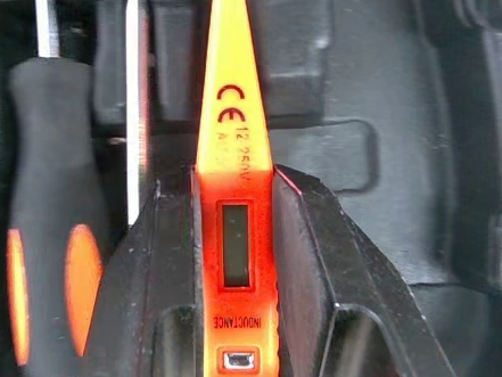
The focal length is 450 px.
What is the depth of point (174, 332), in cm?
6.0
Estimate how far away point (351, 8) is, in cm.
12.3
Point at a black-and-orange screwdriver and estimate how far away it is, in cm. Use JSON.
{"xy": [48, 247], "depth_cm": 10.0}
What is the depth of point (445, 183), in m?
0.119
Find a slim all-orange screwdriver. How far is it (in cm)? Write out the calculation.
Pixel: (224, 156)
Edges: (195, 153), (270, 151)
Apparent span = sqrt((270 - 195)^2 + (153 - 151)^2) = 75 px
True span ≈ 1.6 cm
Distance from the camera = focal length * true span / apparent span = 450 * 1.6 / 75 = 9.6 cm
